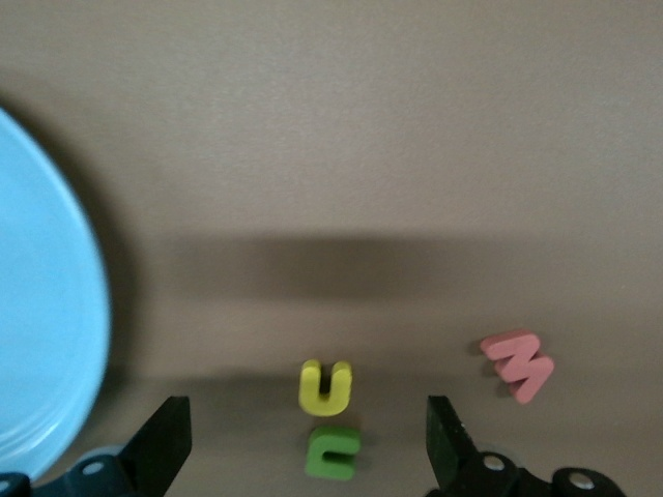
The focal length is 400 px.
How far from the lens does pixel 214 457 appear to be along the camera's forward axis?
195mm

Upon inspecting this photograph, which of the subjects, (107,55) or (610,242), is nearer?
(107,55)

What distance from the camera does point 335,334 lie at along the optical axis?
0.187 metres

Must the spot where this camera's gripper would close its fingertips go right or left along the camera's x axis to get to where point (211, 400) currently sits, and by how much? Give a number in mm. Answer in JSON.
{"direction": "left", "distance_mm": 48}

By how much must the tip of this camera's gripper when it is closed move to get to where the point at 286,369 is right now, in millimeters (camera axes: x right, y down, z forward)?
(-12, -8, 25)

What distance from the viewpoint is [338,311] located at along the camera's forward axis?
0.185 m

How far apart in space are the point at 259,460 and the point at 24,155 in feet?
0.549

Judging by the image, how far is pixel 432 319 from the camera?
0.188 metres

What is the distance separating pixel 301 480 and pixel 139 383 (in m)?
0.093

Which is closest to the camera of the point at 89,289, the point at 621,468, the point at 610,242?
the point at 89,289

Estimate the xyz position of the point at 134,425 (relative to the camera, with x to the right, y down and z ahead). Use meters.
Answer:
(-0.095, 0.082, 0.189)

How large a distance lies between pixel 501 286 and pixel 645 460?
0.125 m

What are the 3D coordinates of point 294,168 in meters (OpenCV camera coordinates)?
(-0.017, -0.037, 0.173)

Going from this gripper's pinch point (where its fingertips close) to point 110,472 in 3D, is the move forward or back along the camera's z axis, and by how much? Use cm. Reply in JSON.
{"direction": "back", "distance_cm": 6.3}

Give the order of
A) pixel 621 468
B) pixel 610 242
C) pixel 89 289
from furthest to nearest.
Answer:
1. pixel 621 468
2. pixel 610 242
3. pixel 89 289

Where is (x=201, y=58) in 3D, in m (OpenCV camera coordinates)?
(-0.055, -0.080, 0.164)

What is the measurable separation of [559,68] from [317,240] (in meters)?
0.128

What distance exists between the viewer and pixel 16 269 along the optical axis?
0.553 ft

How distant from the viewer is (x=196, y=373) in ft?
0.612

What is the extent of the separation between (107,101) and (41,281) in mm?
81

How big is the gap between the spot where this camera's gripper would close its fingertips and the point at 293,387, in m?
0.029

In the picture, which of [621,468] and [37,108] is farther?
[621,468]

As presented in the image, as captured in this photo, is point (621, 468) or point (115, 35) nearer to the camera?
point (115, 35)

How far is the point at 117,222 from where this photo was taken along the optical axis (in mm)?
172

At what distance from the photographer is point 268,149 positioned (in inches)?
6.75

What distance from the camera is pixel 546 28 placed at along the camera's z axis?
0.550ft

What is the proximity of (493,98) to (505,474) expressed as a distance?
14.4 cm
